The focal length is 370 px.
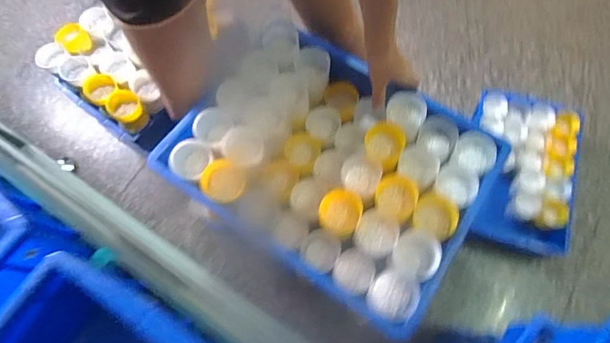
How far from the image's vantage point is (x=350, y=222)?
58.0cm

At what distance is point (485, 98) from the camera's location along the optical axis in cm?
96.8

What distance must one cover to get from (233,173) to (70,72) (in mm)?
520

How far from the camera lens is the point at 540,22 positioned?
3.659ft

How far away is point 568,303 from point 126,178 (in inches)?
48.16

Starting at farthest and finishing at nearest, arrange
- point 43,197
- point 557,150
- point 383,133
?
point 557,150, point 383,133, point 43,197

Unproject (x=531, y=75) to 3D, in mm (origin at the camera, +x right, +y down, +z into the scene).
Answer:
(685, -290, 1075)

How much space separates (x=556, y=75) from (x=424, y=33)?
416 millimetres

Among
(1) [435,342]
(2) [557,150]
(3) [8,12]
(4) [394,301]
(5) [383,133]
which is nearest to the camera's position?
(4) [394,301]

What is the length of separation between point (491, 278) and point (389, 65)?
2.168 feet

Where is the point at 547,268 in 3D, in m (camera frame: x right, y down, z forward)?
(0.619, 0.248, 0.907)

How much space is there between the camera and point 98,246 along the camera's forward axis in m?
0.395

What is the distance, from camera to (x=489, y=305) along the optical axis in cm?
88.1

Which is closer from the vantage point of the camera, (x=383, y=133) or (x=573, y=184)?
(x=383, y=133)

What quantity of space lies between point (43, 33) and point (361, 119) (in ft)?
4.034

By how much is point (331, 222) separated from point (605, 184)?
0.845 meters

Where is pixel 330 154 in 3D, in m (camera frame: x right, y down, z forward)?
(0.047, -0.030, 0.659)

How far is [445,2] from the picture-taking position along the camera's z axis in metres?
1.182

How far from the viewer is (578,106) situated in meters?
1.018

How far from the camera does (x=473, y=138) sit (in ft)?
1.922

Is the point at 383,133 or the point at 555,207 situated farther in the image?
the point at 555,207

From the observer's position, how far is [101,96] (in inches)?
32.70

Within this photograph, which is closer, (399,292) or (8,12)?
(399,292)
